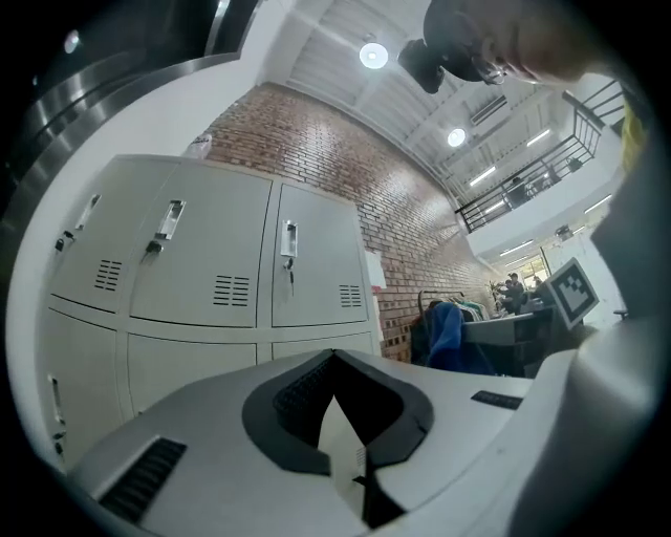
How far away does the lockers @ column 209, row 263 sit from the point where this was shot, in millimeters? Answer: Maybe 274 mm.
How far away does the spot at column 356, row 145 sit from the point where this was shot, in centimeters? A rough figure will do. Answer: The camera is 197 cm from the spot at column 356, row 145.
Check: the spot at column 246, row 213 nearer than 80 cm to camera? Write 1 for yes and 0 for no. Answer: 1
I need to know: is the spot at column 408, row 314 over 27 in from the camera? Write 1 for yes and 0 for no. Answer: 1
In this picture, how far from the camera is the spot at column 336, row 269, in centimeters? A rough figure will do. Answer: Estimated at 44 cm.
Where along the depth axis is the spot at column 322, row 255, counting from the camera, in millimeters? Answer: The camera is 431 mm from the spot at column 322, row 255.
